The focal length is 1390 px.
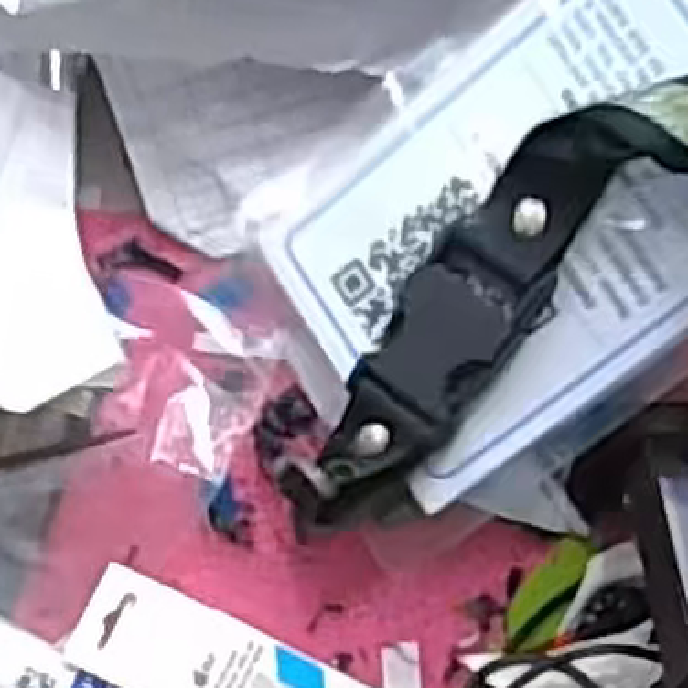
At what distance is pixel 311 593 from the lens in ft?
1.28

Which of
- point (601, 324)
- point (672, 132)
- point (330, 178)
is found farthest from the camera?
point (330, 178)

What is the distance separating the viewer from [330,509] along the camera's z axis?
0.36 metres

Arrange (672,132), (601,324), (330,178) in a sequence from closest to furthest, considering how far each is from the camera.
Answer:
(672,132), (601,324), (330,178)

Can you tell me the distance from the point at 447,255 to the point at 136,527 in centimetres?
11.2

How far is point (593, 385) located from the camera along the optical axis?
34.6 centimetres

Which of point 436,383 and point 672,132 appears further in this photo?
point 436,383

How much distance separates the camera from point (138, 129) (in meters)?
0.39

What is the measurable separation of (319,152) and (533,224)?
6.7 centimetres

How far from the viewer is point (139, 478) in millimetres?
379

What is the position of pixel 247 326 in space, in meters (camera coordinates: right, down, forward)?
(-0.027, -0.005, 0.395)

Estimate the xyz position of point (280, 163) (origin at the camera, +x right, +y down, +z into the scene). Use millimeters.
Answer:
(-17, -50, 392)

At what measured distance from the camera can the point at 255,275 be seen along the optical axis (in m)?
0.39

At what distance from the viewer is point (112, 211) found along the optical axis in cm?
40.1

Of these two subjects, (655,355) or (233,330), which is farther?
(233,330)

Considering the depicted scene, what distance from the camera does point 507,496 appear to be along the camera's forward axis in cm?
38.7

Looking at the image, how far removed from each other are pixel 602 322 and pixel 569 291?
0.01 meters

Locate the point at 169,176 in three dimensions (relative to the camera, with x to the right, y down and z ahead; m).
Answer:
(-0.048, -0.046, 0.392)

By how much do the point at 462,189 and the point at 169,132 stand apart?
0.08 metres

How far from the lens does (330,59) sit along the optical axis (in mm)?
379

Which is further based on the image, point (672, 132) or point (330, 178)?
point (330, 178)

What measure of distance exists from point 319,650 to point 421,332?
99mm
